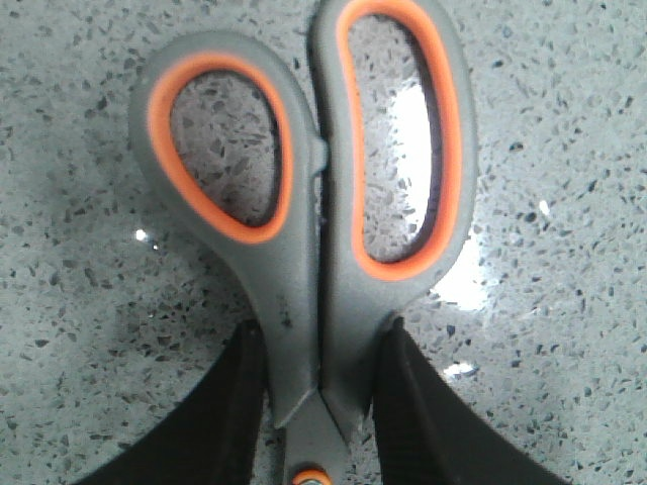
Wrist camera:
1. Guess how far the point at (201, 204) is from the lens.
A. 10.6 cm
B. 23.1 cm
A
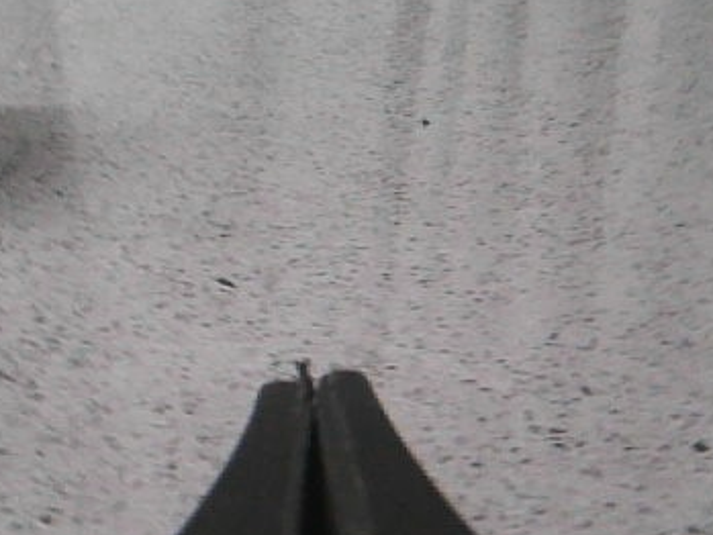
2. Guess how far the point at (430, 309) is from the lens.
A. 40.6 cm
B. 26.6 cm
B
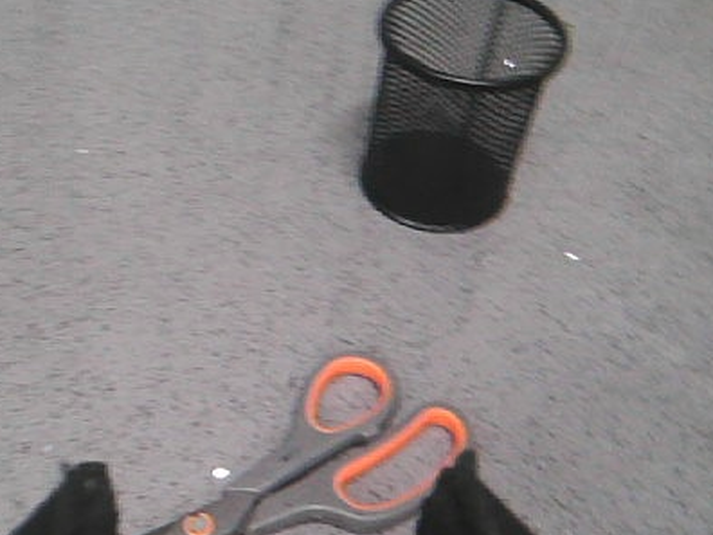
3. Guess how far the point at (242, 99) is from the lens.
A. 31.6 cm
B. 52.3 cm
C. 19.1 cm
B
